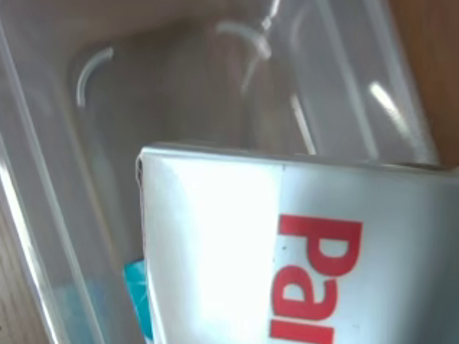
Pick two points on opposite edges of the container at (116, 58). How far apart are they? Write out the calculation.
Actual span: about 22.0 cm
Edge pixels: (8, 199), (404, 67)
Apparent span = sqrt((404 - 8)^2 + (199 - 67)^2) = 417 px
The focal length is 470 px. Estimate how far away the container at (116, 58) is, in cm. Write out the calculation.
Distance from the camera = focal length * actual span / apparent span = 470 * 22.0 / 417 = 24.8 cm
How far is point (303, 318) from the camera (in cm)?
6.3
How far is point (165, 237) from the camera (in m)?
0.065
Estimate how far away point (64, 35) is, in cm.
23.2
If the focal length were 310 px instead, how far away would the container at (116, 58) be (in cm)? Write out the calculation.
Distance from the camera = focal length * actual span / apparent span = 310 * 22.0 / 417 = 16.4 cm
